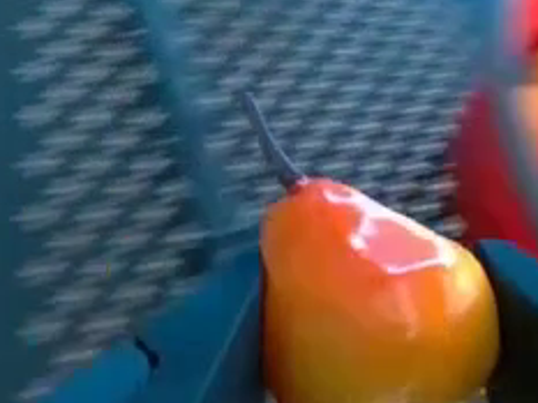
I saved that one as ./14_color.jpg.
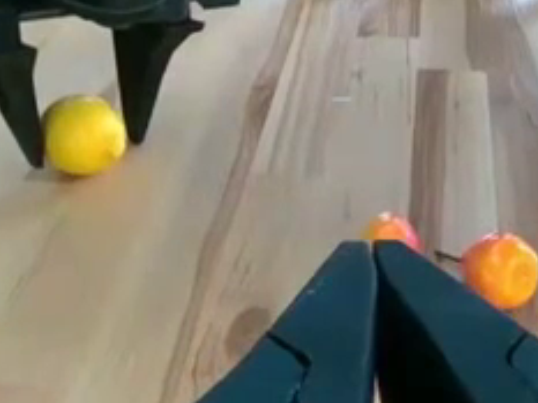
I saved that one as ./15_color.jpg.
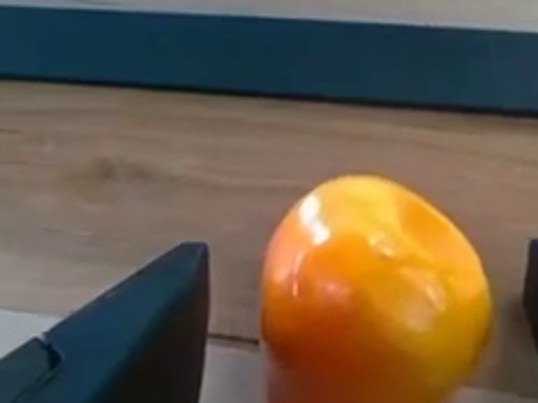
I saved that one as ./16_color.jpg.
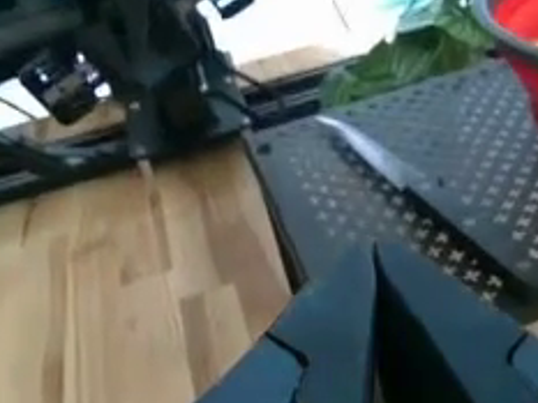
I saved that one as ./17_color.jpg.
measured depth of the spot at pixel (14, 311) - 24.2 inches
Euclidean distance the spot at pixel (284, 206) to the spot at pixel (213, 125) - 14.0 inches
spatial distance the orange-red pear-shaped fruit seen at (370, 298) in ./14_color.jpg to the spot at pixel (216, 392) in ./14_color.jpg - 1.0 inches
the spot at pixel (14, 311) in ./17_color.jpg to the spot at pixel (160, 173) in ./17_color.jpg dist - 7.8 inches
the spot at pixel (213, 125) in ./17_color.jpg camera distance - 29.7 inches
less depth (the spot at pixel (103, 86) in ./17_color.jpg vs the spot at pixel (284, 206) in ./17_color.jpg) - the spot at pixel (284, 206) in ./17_color.jpg
